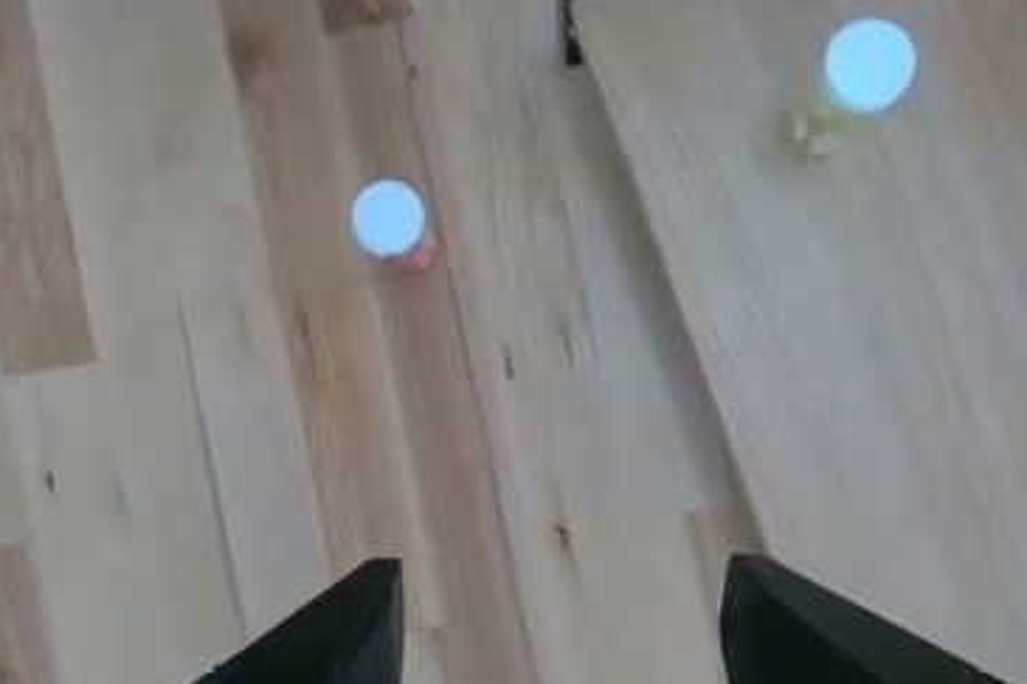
Should the round white cap at (873, 57) go left or right if it is to be horizontally centred in this photo?
=> left
For grasp planning: is the width of the round white cap at (873, 57) less than 1 centimeter? Yes or no?
=> No.
